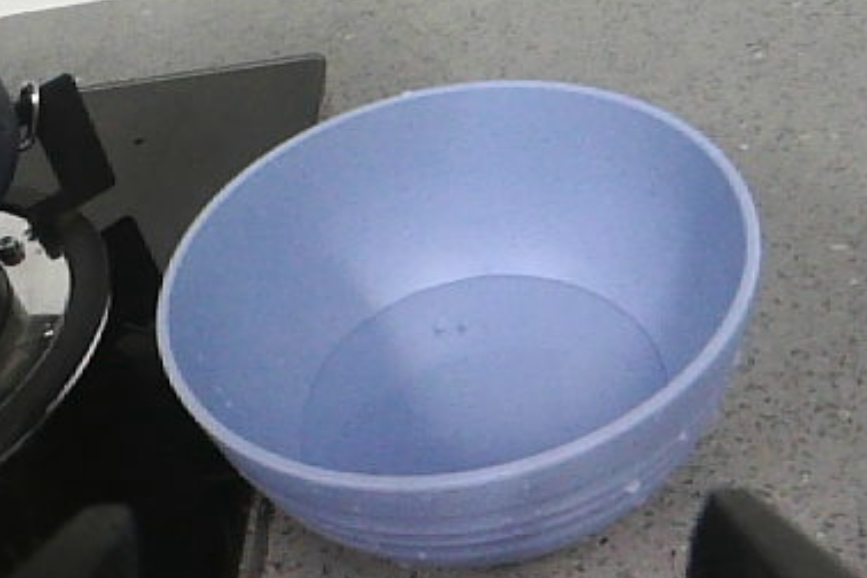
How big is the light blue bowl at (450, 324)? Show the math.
Actual size ≈ 13.8 cm
Edge pixels: (159, 323), (744, 323)
Size in the image = 744 − 159 = 585 px
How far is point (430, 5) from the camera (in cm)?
52.8
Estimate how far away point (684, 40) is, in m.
0.468
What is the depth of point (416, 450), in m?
0.312
